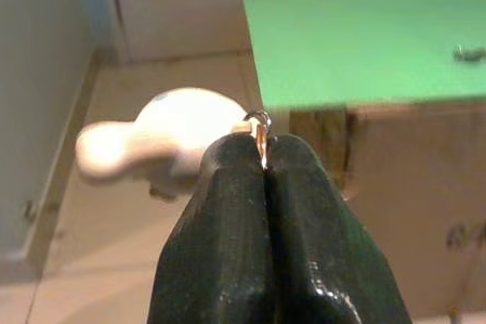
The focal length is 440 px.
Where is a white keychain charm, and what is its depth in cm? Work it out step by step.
Position in the image: (157, 134)
Edge pixels: (88, 179), (245, 112)
Size in the image = sqrt((245 - 88)**2 + (179 - 112)**2) = 171 px
Real size ~ 4.3 cm
Depth = focal length * real size / size in the image = 440 * 4.3 / 171 = 11.1 cm
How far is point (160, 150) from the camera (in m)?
0.11
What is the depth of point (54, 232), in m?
1.03
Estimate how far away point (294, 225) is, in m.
0.06
